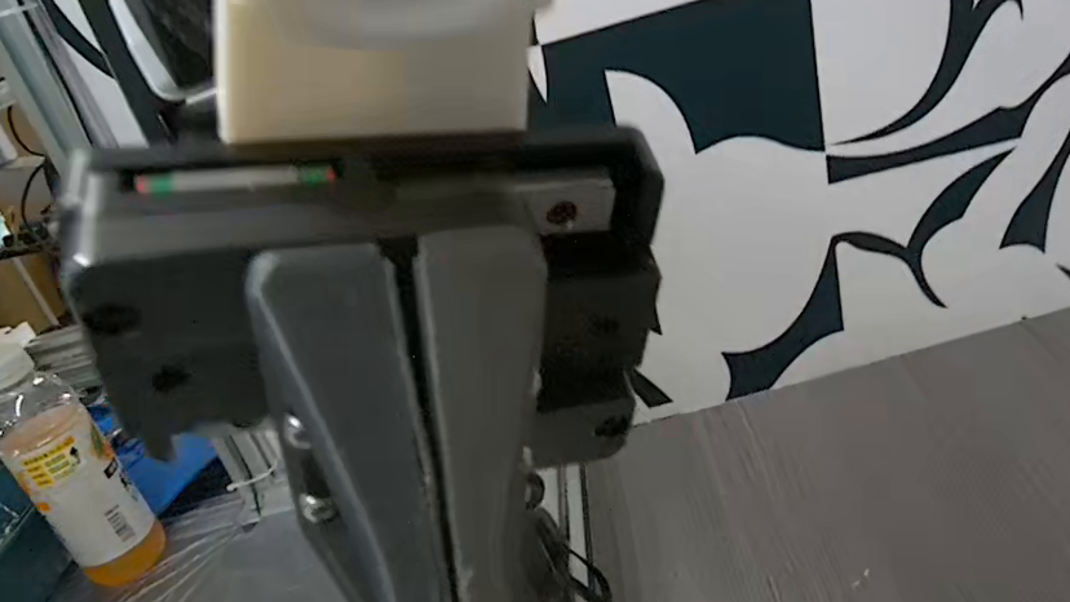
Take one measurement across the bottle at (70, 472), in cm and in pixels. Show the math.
Real span ≈ 17.3 cm
Endpoints: (10, 386), (141, 575)
Span in pixels = √((141 - 10)² + (575 - 386)²) = 230 px
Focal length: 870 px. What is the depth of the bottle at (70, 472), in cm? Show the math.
Distance = focal length · real span / span in pixels = 870 · 17.3 / 230 = 65.4 cm
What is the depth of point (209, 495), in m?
0.802
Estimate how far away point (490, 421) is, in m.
0.129
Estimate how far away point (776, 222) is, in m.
0.745
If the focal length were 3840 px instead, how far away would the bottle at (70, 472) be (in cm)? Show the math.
Distance = focal length · real span / span in pixels = 3840 · 17.3 / 230 = 288.8 cm
